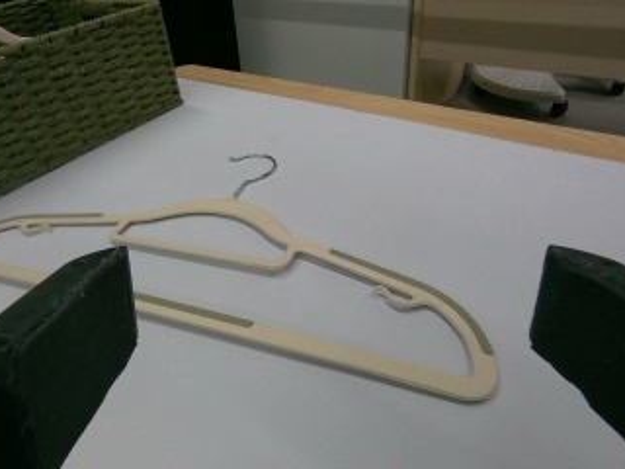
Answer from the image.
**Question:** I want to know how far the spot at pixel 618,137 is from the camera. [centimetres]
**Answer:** 44.1

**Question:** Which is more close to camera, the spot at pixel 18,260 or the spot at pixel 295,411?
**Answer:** spot at pixel 295,411

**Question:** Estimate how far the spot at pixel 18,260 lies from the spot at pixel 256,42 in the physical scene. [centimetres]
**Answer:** 154.4

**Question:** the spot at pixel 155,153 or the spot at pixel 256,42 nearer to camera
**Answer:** spot at pixel 155,153

